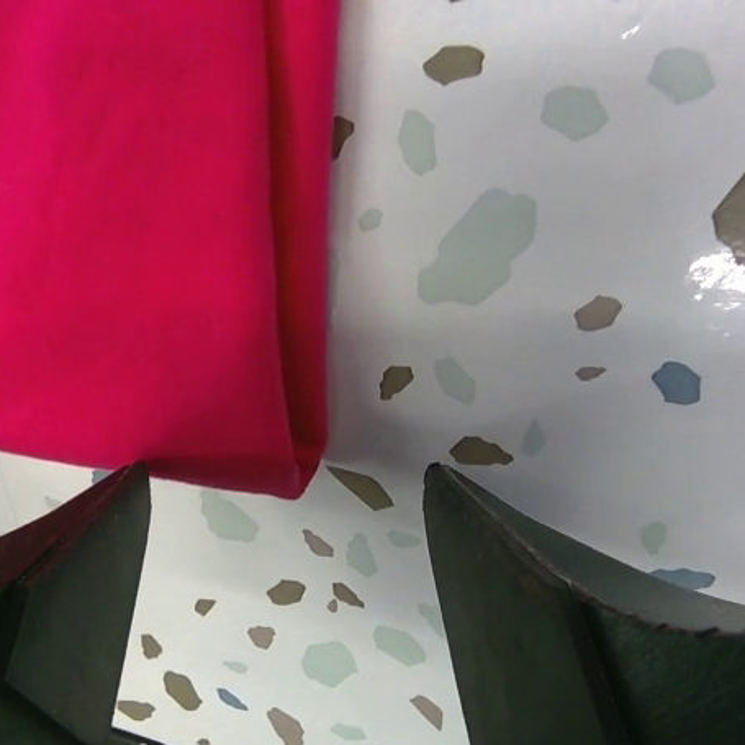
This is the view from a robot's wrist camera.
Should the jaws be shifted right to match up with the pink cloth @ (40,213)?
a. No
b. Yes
a.
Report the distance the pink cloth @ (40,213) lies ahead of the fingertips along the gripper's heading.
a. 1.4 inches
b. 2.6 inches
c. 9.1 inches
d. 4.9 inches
a.
